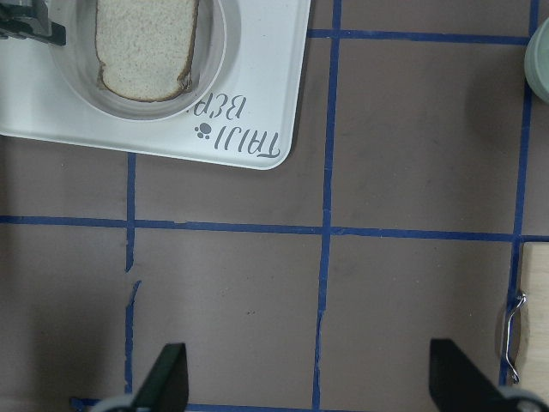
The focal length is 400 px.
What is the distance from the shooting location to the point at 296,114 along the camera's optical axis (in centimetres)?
48.6

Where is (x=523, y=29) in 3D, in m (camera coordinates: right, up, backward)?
(0.296, 0.211, -0.475)

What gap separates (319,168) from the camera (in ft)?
1.613

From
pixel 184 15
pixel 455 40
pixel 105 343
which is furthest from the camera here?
pixel 105 343

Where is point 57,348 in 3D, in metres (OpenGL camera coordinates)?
(-0.282, -0.183, -0.512)

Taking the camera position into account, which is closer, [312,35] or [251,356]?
[312,35]

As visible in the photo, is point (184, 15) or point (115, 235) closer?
point (184, 15)

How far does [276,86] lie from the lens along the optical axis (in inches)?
19.01

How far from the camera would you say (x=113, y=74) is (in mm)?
466

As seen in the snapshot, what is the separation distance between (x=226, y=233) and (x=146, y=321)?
152mm

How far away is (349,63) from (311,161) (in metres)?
0.125

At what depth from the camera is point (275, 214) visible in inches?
19.56

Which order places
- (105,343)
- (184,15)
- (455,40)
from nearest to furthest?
(184,15)
(455,40)
(105,343)

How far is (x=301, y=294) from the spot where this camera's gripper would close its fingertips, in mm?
349

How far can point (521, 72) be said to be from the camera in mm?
479

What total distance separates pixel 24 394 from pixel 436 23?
0.700 metres

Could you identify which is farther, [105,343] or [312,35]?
[105,343]

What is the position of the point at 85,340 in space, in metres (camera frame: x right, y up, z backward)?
(-0.244, -0.172, -0.510)

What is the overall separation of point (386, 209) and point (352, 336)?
0.166m

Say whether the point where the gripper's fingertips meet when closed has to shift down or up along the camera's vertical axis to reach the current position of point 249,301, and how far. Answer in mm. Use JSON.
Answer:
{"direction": "down", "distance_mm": 63}

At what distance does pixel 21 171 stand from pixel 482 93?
0.575 meters

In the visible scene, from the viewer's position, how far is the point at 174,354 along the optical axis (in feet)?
0.440

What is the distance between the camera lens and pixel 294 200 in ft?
1.624

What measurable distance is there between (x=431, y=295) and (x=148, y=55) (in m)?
0.443

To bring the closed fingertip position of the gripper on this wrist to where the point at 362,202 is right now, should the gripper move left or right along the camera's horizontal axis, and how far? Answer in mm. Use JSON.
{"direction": "right", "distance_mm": 95}

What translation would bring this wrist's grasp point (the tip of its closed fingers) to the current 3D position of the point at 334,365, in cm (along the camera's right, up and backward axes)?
(6.2, -14.6, -35.1)

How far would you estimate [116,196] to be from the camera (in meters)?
0.497
